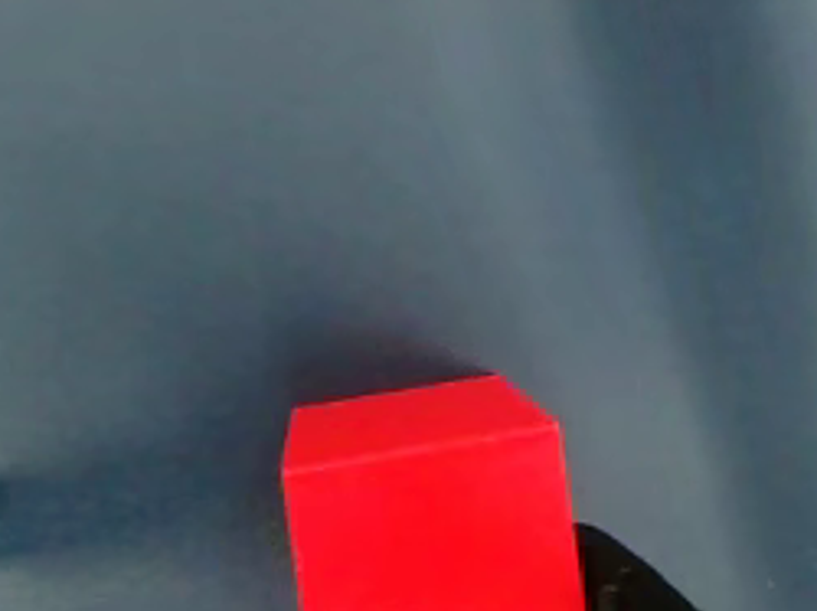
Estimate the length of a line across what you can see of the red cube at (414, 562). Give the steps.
True size ≈ 3.6 cm
Opposite edges: (299, 579), (574, 539)
Size in the image = √((574 − 299)² + (579 − 539)²) = 278 px
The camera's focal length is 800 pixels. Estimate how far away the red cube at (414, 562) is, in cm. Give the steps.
Distance from the camera = focal length × true size ÷ size in the image = 800 × 3.6 ÷ 278 = 10.4 cm
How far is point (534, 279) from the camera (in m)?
0.146
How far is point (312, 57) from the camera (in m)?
0.138
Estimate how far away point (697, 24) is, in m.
0.148
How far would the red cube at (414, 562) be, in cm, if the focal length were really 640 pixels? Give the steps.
Distance from the camera = focal length × true size ÷ size in the image = 640 × 3.6 ÷ 278 = 8.3 cm
